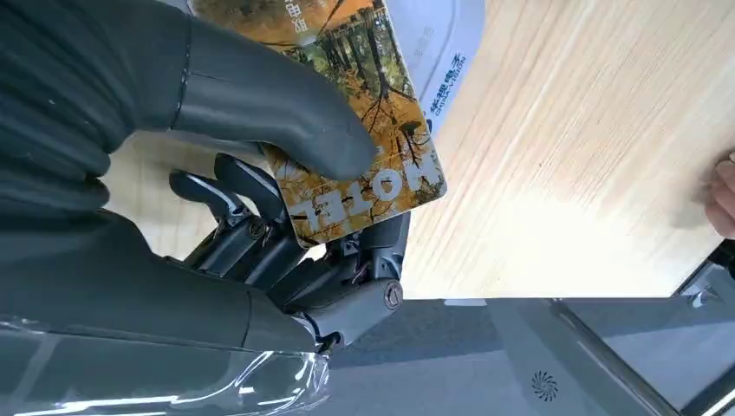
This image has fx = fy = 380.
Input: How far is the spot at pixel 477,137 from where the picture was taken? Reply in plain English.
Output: Its depth is about 19.1 cm.
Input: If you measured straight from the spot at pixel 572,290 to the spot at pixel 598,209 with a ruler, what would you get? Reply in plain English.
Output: roughly 10.6 cm
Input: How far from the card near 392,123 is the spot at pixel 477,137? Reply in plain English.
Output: Just about 8.9 cm.
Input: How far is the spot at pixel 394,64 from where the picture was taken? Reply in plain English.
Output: Its depth is about 11.5 cm.
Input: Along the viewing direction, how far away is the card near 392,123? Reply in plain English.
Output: Somewhere near 11.8 cm.
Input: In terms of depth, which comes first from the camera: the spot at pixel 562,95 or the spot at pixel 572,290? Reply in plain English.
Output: The spot at pixel 562,95 is in front.
